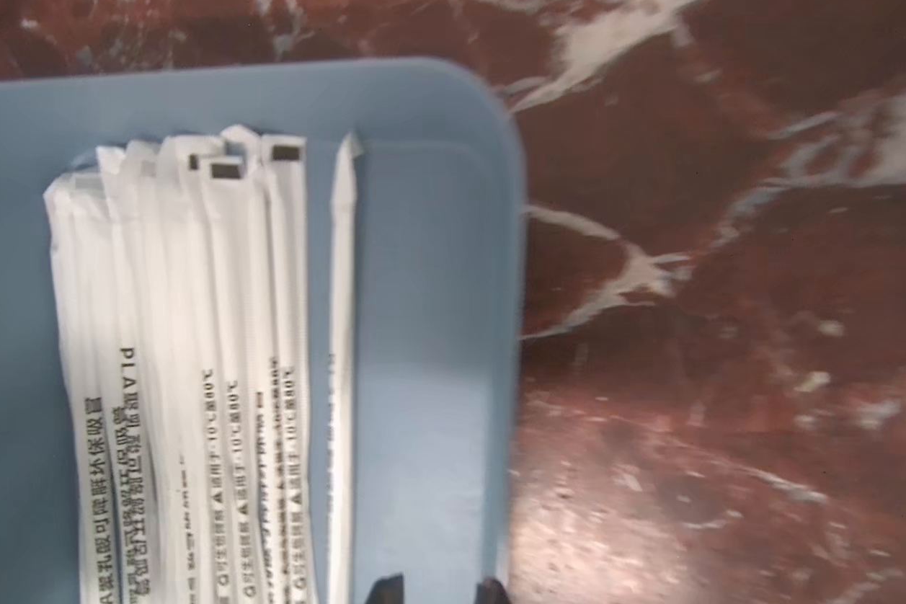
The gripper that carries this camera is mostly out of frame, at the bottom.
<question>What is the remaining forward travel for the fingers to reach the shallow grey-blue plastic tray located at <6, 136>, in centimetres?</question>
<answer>around 11.8 cm</answer>
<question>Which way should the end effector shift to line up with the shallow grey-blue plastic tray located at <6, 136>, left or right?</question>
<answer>left</answer>
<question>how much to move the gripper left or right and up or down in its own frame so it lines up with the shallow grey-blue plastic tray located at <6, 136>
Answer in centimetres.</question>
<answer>15.3 cm left; 6.8 cm up</answer>
